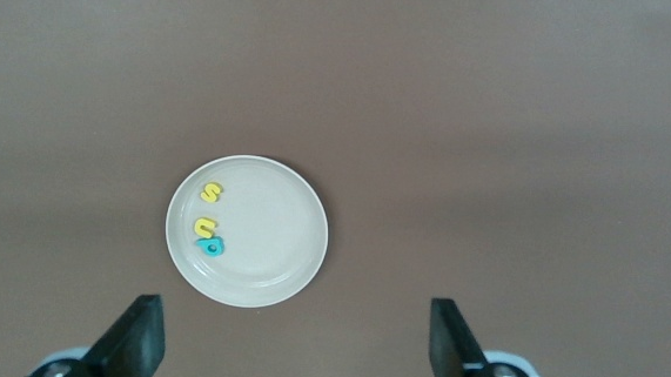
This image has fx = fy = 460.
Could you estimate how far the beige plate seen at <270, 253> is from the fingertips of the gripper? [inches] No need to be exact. 17 inches
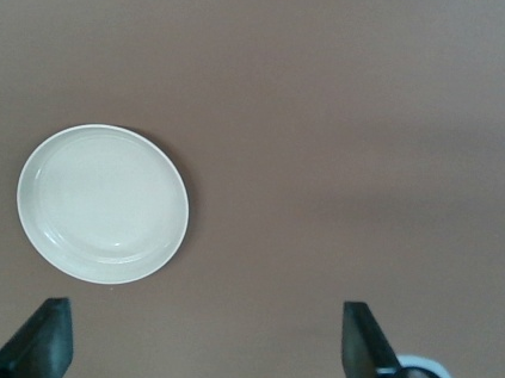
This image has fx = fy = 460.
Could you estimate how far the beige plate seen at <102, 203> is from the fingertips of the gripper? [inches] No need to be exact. 16 inches
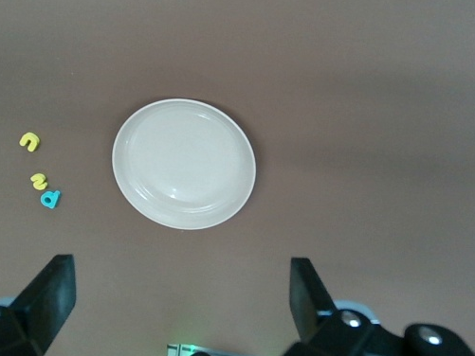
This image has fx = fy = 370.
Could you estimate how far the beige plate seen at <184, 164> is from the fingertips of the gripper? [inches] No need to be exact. 14 inches
